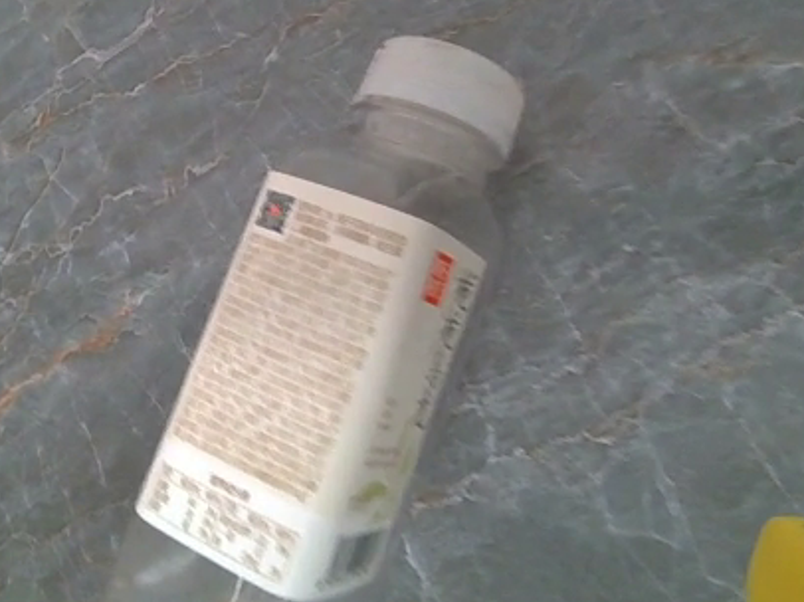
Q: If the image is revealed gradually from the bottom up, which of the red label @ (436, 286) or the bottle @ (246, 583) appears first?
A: The bottle
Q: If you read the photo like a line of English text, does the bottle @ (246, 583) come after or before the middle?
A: Before
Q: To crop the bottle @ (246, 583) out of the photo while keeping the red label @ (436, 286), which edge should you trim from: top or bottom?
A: Bottom
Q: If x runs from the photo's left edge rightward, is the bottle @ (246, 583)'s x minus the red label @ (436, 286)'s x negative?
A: Yes
